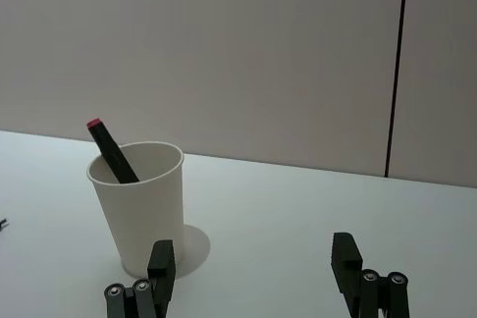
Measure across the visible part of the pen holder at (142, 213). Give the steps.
True size ≈ 7.2 cm
Edge pixels: (103, 211), (183, 208)
Size in pixels = √((183 - 103)² + (211 - 208)²) = 80 px
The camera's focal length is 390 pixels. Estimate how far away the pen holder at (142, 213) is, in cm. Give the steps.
Depth = focal length × true size / size in pixels = 390 × 7.2 / 80 = 35.1 cm
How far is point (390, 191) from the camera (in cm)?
49.6
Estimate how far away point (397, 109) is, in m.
0.489
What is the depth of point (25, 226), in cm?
47.1
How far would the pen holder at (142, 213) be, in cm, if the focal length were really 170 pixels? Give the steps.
Depth = focal length × true size / size in pixels = 170 × 7.2 / 80 = 15.3 cm
